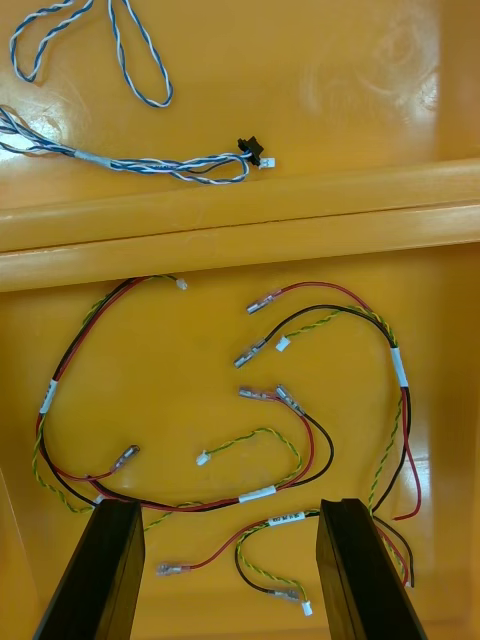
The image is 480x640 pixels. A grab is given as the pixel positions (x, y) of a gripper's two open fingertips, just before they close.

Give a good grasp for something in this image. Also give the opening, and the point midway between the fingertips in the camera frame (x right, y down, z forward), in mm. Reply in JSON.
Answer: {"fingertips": [[378, 395], [423, 384]], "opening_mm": 27, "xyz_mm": [100, 41, 232]}

